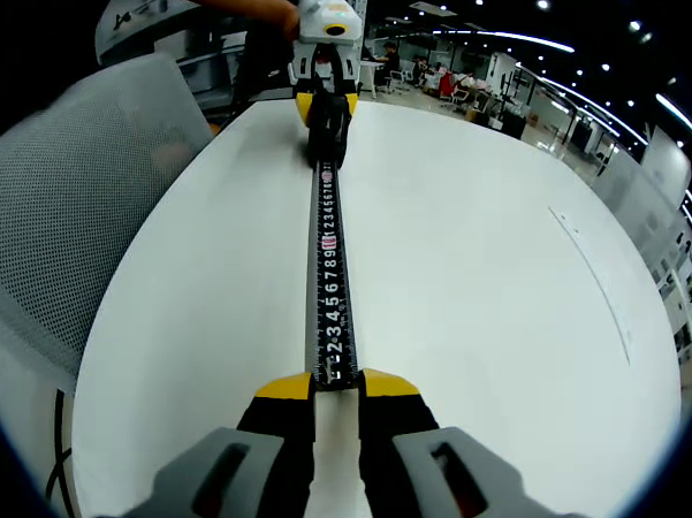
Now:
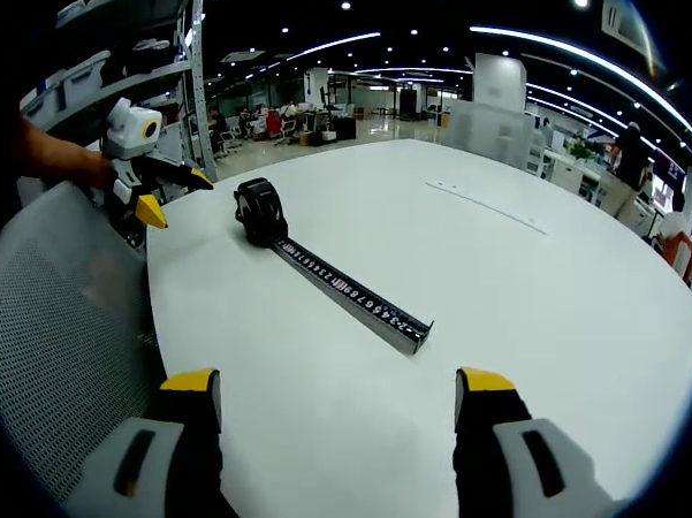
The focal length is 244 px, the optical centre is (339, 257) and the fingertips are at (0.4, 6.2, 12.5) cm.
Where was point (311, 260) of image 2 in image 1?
[332, 199]
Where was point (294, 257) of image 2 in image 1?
[321, 186]
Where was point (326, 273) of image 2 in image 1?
[330, 220]
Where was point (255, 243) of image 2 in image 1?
[308, 159]
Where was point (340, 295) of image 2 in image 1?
[316, 254]
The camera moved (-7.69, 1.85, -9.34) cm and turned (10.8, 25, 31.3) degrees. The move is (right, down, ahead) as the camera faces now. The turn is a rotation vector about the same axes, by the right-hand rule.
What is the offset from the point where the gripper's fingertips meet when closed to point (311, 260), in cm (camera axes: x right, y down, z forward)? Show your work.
Same point in image 1: (332, 199)
Lens distortion: small
With the camera's turn undone = (332, 199) rotated by (-10.8, -25, -31.3) degrees = (202, 284)
Disparity in x = 202 - 311 = -109 px
Pixels from centre = 202 - 339 = -137 px
Depth = (focal length * move right - pixels from centre * move ahead) / disparity = (244 * (-7.69) - (-137) * (-9.34)) / (-109) = (-1876.36 - 1279.58) / (-109) = -3155.94 / (-109) = 29.0 cm
Right of the camera = (x - centre x) * depth / focal length = (311 - 339) * 29.0 / 244 = -3.3 cm
Down from the camera = (y - centre y) * depth / focal length = (260 - 257) * 29.0 / 244 = 0.4 cm
From the fingertips = (right, down, depth) - fingertips = (-3.3, 0.4, 29.0) - (0.4, 6.2, 12.5) = (-3.7, -5.8, 16.5) cm
Between the fingers? no
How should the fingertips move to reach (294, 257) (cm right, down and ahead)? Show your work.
Same point in image 1: (321, 186)
Lens distortion: small
With the camera's turn undone = (321, 186) rotated by (-10.8, -25, -31.3) degrees = (182, 278)
Disparity in x = 182 - 294 = -112 px
Pixels from centre = 182 - 339 = -157 px
Depth = (focal length * move right - pixels from centre * move ahead) / disparity = (244 * (-7.69) - (-157) * (-9.34)) / (-112) = (-1876.36 - 1466.38) / (-112) = -3342.74 / (-112) = 29.8 cm
Right of the camera ≈ -5.7 cm
Down from the camera ≈ -0.1 cm
From the fingertips = (right, down, depth) - fingertips = (-5.7, -0.1, 29.8) - (0.4, 6.2, 12.5) = (-6.1, -6.3, 17.3) cm
Between the fingers? no
